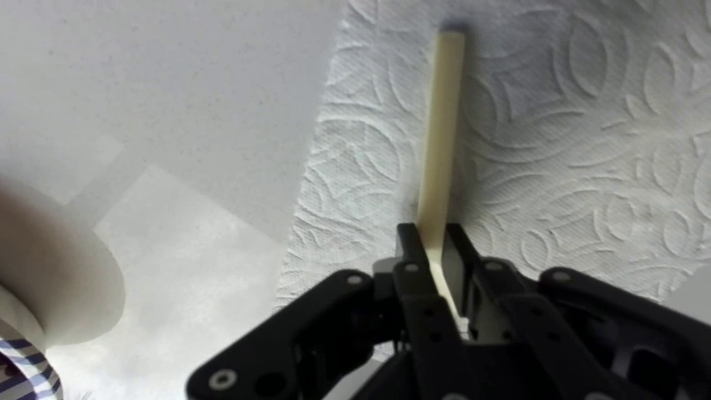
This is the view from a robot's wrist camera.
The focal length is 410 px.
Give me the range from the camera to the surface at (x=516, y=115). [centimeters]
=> It's about 14.6 centimeters away.
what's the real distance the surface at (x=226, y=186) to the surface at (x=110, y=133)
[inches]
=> 1.8 inches
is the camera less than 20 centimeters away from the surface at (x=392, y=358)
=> yes
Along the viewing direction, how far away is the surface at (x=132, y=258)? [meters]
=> That's 0.196 meters.
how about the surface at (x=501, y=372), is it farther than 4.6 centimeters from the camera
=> yes
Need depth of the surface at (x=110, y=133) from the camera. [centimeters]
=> Looks like 15.6 centimeters.
